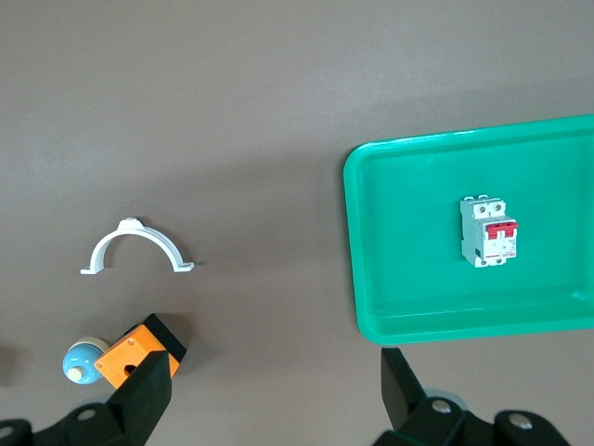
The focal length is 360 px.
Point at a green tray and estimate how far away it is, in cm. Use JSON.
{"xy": [357, 278], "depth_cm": 45.2}
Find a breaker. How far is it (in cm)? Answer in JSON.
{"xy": [489, 233], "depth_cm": 38.8}
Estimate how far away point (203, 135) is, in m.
0.44
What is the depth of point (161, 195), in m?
0.47
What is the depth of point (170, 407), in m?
0.55
